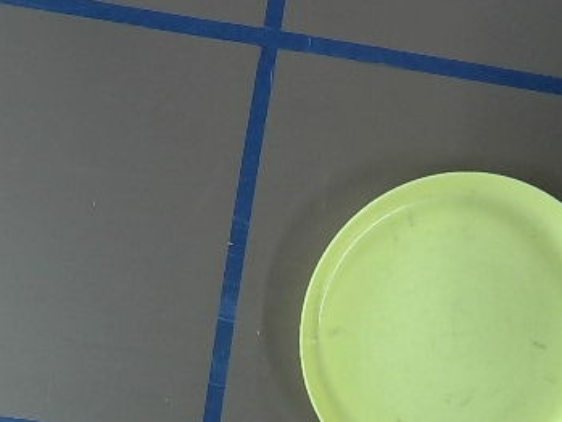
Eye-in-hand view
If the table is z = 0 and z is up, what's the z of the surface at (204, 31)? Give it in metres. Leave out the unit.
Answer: 0.000
